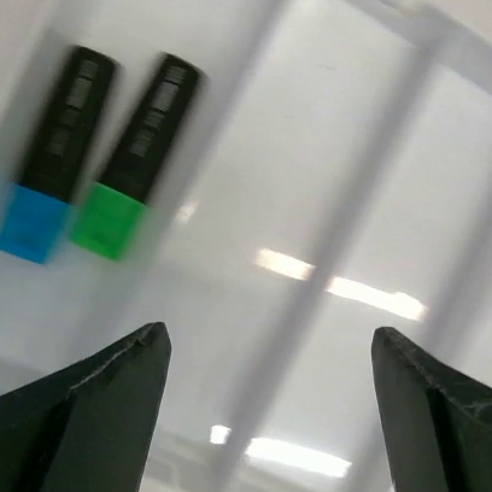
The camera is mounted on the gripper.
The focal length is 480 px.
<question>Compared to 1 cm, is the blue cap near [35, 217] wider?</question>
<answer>yes</answer>
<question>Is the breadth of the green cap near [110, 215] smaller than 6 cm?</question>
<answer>yes</answer>
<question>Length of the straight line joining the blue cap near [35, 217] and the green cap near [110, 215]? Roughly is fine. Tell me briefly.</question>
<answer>About 3 cm.</answer>
